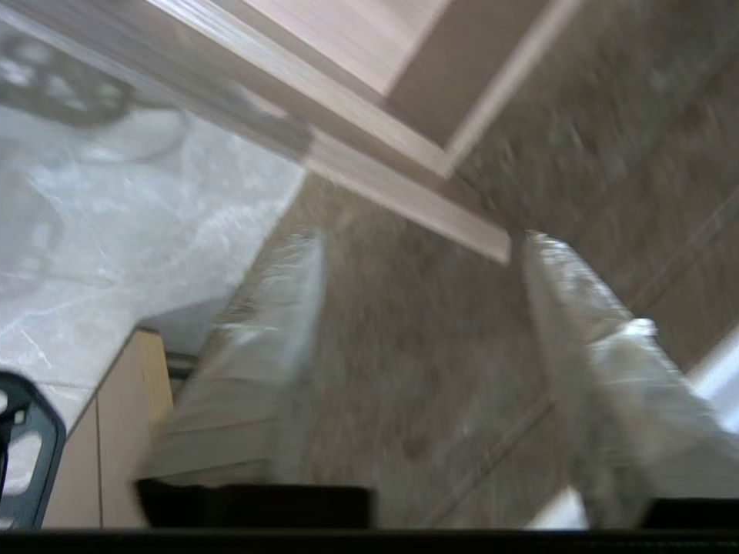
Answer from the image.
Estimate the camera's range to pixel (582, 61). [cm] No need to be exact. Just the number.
46
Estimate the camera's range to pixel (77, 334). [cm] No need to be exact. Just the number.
79
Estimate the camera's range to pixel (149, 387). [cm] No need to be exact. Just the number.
76
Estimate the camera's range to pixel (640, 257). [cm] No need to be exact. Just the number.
38
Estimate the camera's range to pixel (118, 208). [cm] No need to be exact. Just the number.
70
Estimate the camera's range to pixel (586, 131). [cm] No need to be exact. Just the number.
44
